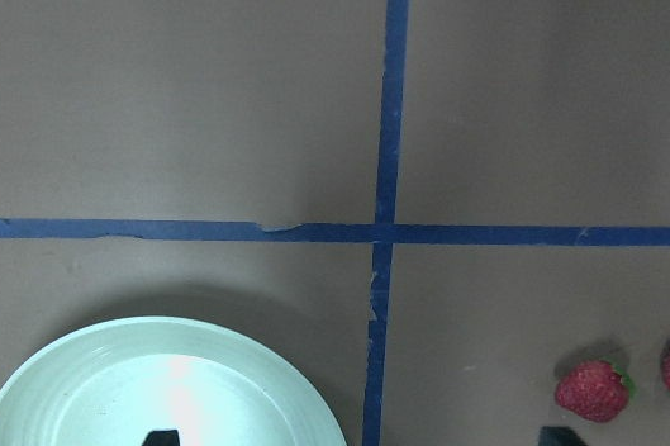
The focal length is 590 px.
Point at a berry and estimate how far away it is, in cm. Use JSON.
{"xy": [597, 392], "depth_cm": 29.3}
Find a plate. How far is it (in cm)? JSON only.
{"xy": [70, 418], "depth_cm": 31.7}
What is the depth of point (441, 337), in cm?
31.2
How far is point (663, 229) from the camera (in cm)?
29.4
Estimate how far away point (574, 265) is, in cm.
30.0
